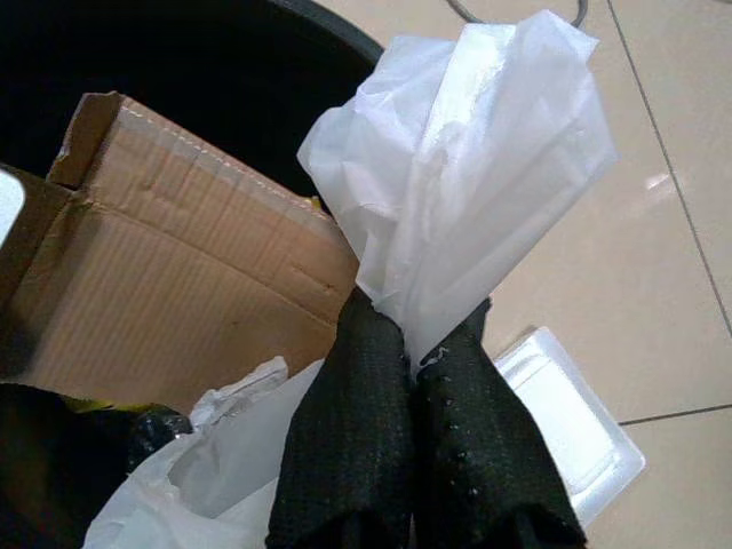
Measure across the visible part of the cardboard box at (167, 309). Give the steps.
Real size ≈ 13.7 cm
Opposite edges: (148, 400), (204, 142)
Apparent size = √((204 − 148)² + (400 − 142)²) = 264 px
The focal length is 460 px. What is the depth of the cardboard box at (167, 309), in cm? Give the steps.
Depth = focal length × real size ÷ apparent size = 460 × 13.7 ÷ 264 = 23.9 cm
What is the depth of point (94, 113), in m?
0.203
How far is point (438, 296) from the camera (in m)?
0.075
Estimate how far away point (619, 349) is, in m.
0.483
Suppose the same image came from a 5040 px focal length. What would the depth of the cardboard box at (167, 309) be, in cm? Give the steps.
Depth = focal length × real size ÷ apparent size = 5040 × 13.7 ÷ 264 = 261.5 cm
